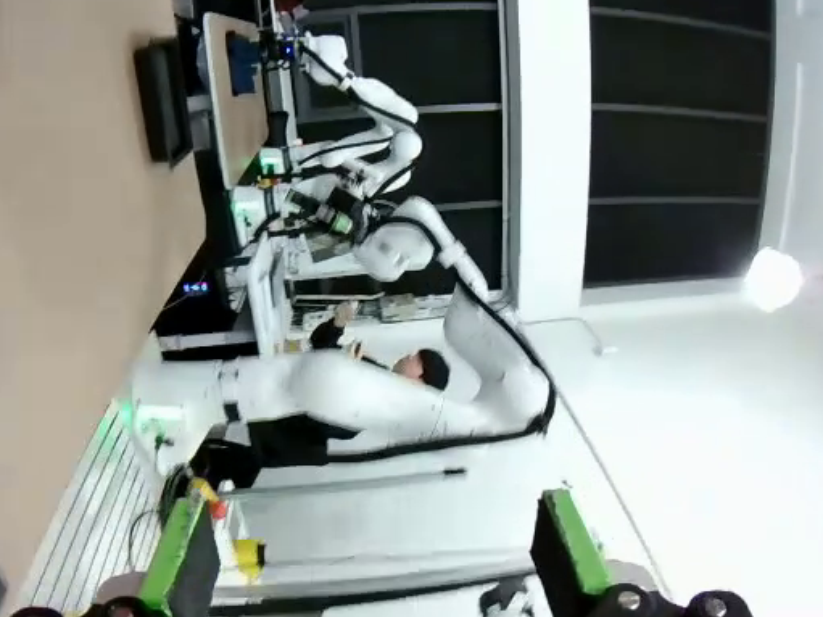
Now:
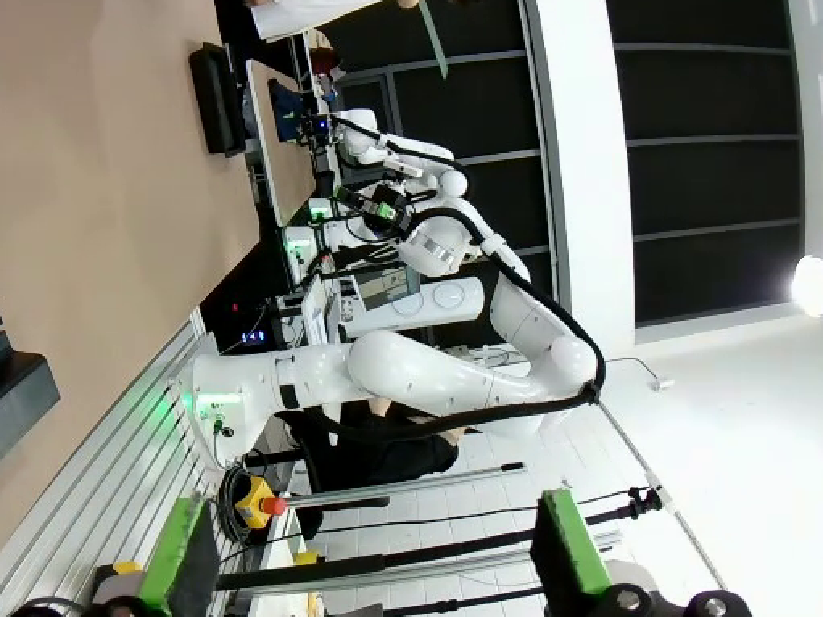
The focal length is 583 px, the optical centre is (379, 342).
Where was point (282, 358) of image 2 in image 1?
[226, 371]
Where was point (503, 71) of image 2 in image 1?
[472, 23]
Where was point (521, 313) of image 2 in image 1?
[475, 333]
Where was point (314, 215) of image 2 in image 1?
[265, 167]
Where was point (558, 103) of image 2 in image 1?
[526, 61]
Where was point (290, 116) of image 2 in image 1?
[248, 66]
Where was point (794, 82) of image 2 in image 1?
[770, 66]
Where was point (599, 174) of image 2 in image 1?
[561, 136]
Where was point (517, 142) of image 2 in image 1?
[479, 95]
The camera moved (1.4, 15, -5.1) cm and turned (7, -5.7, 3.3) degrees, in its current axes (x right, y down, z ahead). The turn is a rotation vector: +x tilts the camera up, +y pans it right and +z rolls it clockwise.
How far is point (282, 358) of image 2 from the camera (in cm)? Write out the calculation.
Match in image 1: (226, 371)
Lens distortion: small
Corrected for the turn = (226, 371) rotated by (-7, 5.7, -3.3) degrees = (289, 449)
Parallax in y = 449 − 358 = 91 px
Pixels from centre = 449 − 342 = 107 px
Depth = (focal length × move down − pixels from centre × move ahead) ÷ parallax = (583 × 15 − 107 × (-5.1)) ÷ 91 = (8745 − (-545.7)) ÷ 91 = 9290.7 ÷ 91 = 102.1 cm
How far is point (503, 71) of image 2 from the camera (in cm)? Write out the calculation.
Match in image 1: (472, 23)
Lens distortion: too large to triangulate
Estimated depth ≈ 453.5 cm
